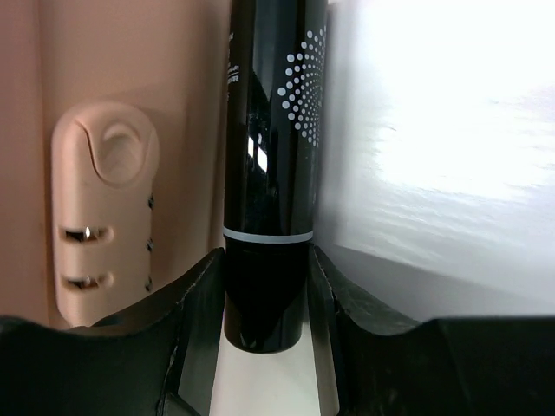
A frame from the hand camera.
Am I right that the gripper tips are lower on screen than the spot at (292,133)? Yes.
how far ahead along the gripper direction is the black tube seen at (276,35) 3.4 cm.
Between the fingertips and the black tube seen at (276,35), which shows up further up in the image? The black tube seen at (276,35).
